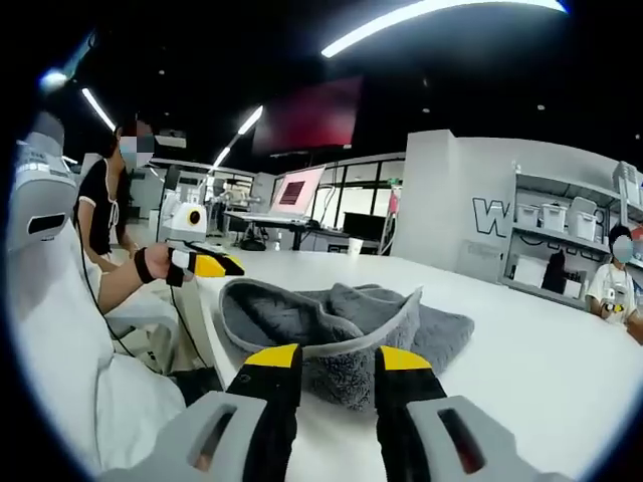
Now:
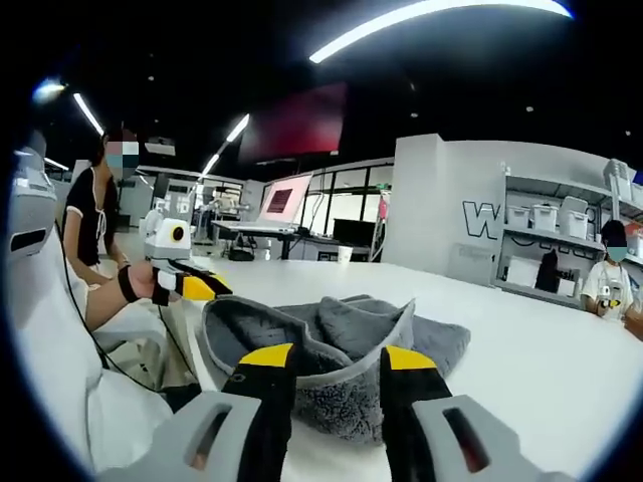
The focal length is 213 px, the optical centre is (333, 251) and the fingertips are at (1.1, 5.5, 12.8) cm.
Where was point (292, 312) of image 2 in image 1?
[306, 295]
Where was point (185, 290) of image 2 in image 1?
[197, 267]
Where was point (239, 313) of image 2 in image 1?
[254, 296]
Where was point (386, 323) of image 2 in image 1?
[393, 310]
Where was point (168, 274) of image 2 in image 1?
[182, 253]
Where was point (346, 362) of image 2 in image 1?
[358, 334]
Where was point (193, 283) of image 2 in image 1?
[206, 262]
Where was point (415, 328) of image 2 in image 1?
[421, 314]
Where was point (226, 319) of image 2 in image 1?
[242, 303]
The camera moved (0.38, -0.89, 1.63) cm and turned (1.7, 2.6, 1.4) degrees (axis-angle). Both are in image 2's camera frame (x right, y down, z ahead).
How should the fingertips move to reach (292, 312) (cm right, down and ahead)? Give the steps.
Same point in image 1: (306, 295)
Lens distortion: small
With the camera's turn undone = (306, 295) rotated by (-1.7, -2.6, -1.4) degrees = (297, 303)
Parallax in y = 303 - 312 = -9 px, too small to triangulate
Estimated depth: about 32.4 cm
Right of the camera: about -6.4 cm
Down from the camera: about 9.8 cm
Offset = (right, down, depth) - fingertips = (-6.4, 9.8, 32.4) - (1.1, 5.5, 12.8) = (-7.5, 4.3, 19.6) cm
Would the fingertips close on that exact spot? no
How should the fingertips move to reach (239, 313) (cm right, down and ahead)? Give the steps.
Same point in image 1: (254, 296)
Lens distortion: small
With the camera's turn undone = (254, 296) rotated by (-1.7, -2.6, -1.4) degrees = (243, 306)
Parallax in y = 306 - 313 = -7 px, too small to triangulate
Estimated depth: about 22.9 cm
Right of the camera: about -11.2 cm
Down from the camera: about 7.5 cm
Offset = (right, down, depth) - fingertips = (-11.2, 7.5, 22.9) - (1.1, 5.5, 12.8) = (-12.3, 2.0, 10.1) cm
Would the fingertips close on that exact spot? no
